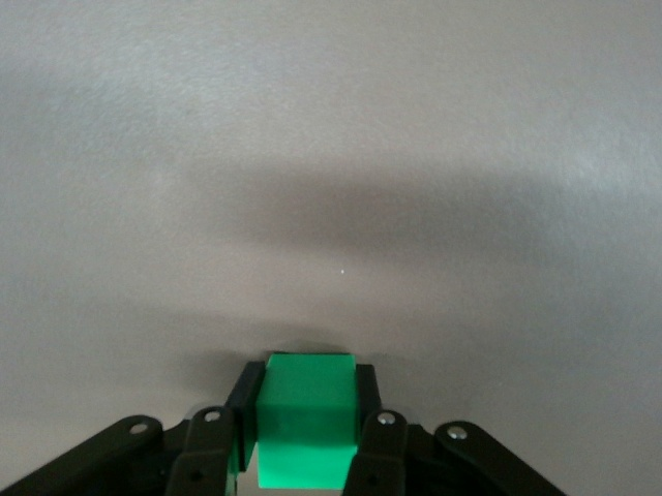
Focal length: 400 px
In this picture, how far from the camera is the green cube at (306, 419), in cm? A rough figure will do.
12 centimetres
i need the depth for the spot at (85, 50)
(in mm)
138 millimetres
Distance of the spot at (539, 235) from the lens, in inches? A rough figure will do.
6 inches
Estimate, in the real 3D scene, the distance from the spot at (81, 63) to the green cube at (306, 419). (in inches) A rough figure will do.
6 inches
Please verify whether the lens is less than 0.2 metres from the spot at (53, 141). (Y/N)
Y
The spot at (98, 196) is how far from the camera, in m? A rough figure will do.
0.15 metres
